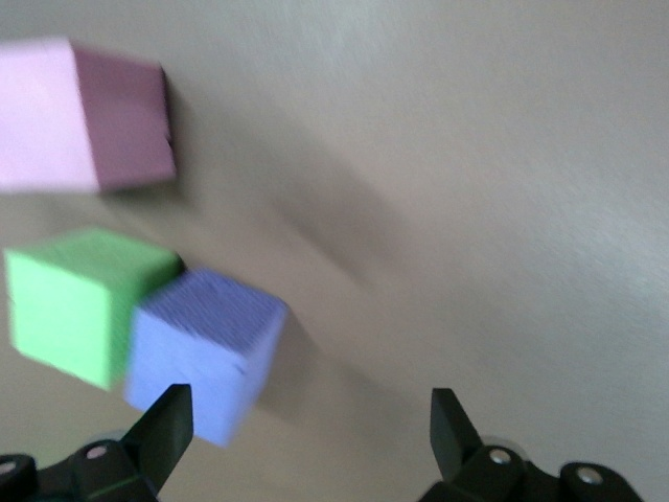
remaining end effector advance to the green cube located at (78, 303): 4.1 cm
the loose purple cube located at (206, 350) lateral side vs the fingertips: Left
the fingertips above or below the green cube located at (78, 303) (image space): Below
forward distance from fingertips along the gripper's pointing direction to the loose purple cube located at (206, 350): 3.2 cm
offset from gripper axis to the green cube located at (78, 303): 12.0 cm to the left / 3.4 cm up
